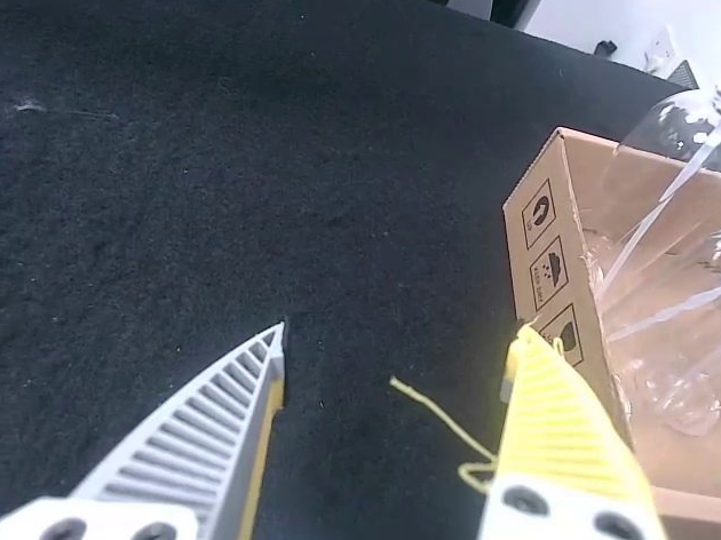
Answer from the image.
please estimate depth for pixel (x=322, y=483)
Roughly is fine.
I'd say 17 cm.

depth from camera for pixel (x=220, y=355)
Roughly is fine.
Looks like 19 cm.

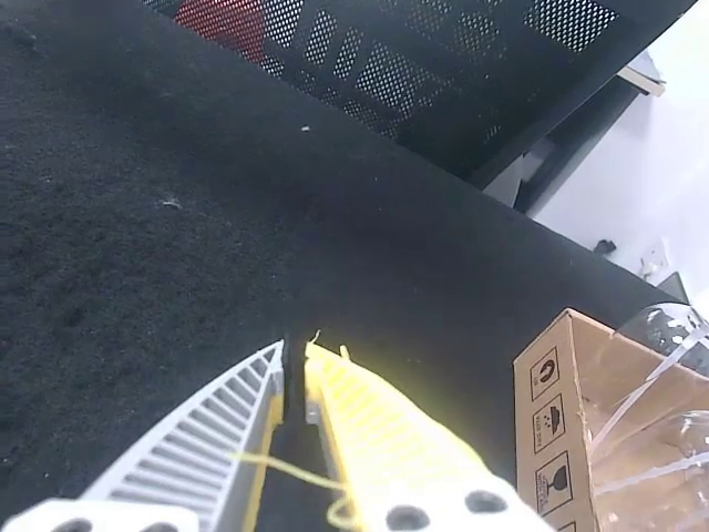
please estimate depth for pixel (x=59, y=369)
Roughly is fine.
I'd say 21 cm.

depth from camera for pixel (x=515, y=375)
Roughly is fine.
Looks like 30 cm.

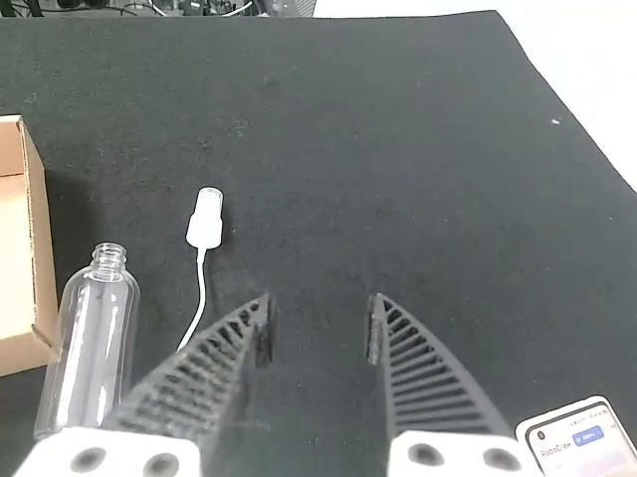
please estimate depth for pixel (x=31, y=83)
Roughly is fine.
I'd say 37 cm.

depth from camera for the uncapped bottle at (x=91, y=339)
Roughly is fine.
Looks like 24 cm.

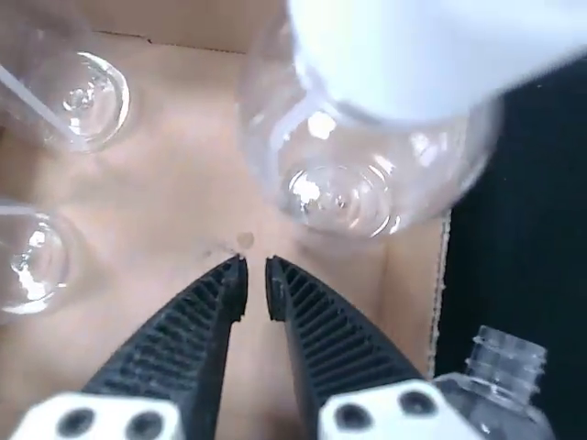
please estimate depth for the capped bottle at (x=352, y=183)
Roughly is fine.
I'd say 15 cm.

depth from camera for pixel (x=145, y=59)
Roughly is fine.
Looks like 16 cm.

